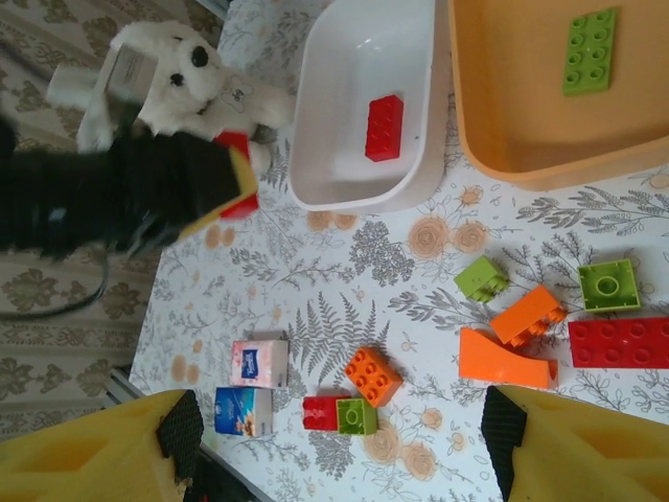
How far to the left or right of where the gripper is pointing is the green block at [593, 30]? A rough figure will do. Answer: 20 centimeters to the right
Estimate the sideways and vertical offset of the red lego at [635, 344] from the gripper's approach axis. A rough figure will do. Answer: 19 centimeters to the right and 9 centimeters down
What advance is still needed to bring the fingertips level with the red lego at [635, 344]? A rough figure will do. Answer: 14 centimeters
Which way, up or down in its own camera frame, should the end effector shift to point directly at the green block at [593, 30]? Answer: Up
